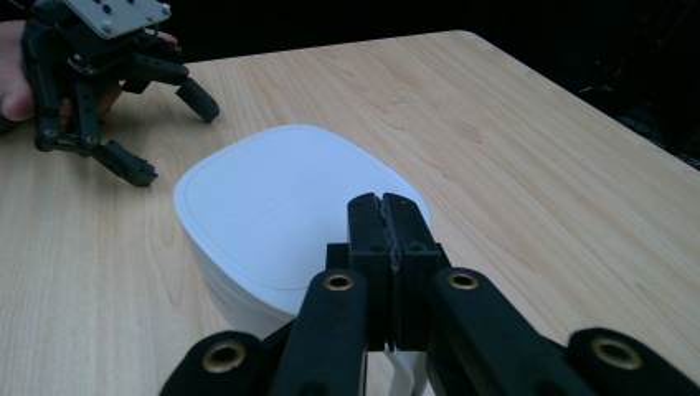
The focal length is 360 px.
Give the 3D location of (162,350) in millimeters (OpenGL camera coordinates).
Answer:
(-105, -86, -200)

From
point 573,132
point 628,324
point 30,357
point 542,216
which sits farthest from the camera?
point 573,132

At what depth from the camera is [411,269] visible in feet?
0.251

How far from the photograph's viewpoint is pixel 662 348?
223 mm

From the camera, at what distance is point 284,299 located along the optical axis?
97mm

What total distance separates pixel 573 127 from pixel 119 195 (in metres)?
0.447

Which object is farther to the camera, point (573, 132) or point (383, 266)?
point (573, 132)

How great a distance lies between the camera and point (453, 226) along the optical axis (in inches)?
11.02

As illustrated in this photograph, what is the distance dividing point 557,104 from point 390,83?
201 mm

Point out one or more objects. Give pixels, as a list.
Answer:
- lid [273,198]

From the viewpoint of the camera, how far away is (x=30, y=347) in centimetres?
19.6

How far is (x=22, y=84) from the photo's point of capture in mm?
247

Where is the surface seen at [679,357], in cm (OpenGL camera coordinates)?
(20.3, -9.8, -22.0)

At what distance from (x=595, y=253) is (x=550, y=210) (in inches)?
1.83

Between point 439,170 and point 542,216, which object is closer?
point 542,216

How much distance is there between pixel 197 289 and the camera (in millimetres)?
226

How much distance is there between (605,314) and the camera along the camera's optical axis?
23.7cm

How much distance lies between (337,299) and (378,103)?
35.5 cm
